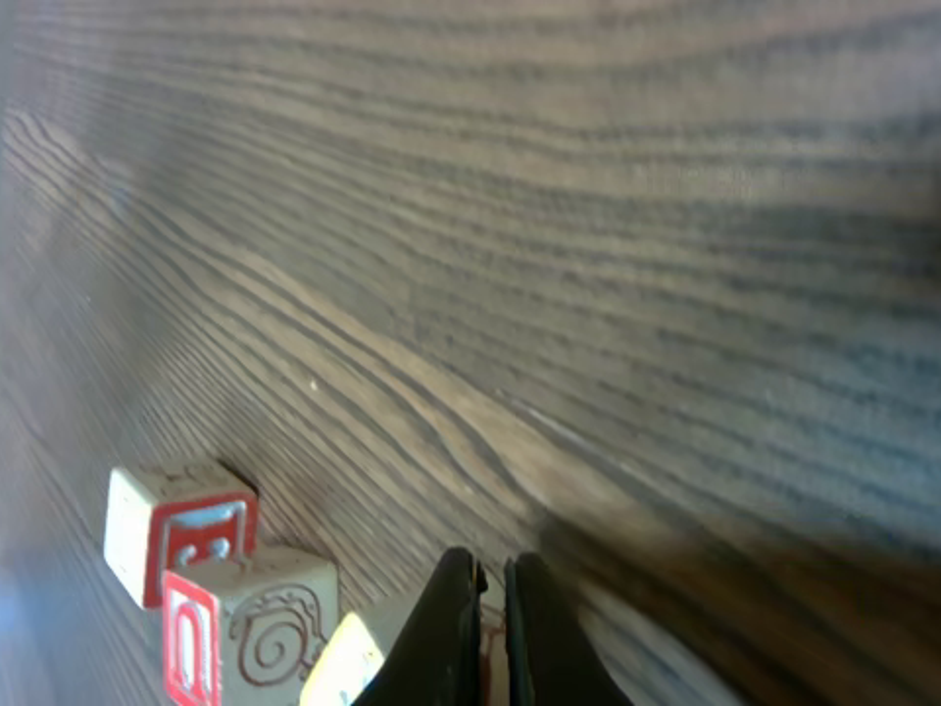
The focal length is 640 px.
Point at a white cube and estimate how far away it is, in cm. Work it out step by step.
Location: (183, 508)
Edges: (104, 534), (255, 534)
Size in the image = 255 - 104 = 151 px
True size ~ 4.1 cm
Depth = focal length * true size / size in the image = 640 * 4.1 / 151 = 17.4 cm
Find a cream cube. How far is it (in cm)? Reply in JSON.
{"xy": [251, 605], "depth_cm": 13.8}
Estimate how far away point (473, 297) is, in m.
0.125
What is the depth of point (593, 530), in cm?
10.6
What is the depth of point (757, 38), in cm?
8.8
